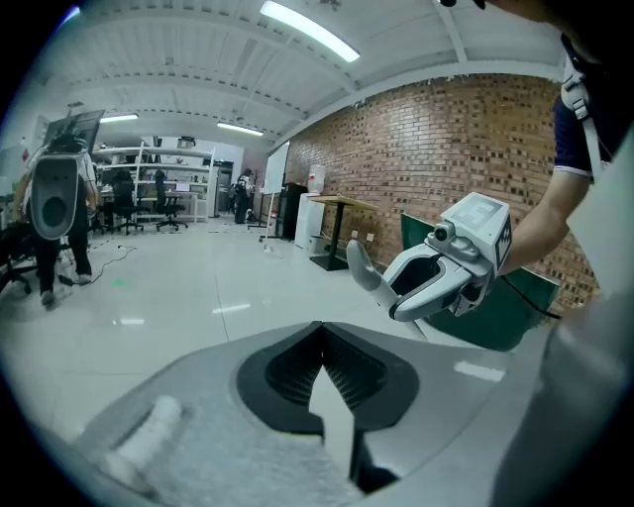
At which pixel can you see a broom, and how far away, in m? not in view
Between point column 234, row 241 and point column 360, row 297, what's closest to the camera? point column 360, row 297
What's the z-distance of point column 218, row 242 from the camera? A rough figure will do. 1.9 meters
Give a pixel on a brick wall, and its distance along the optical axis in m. column 446, row 169, 1.1 meters
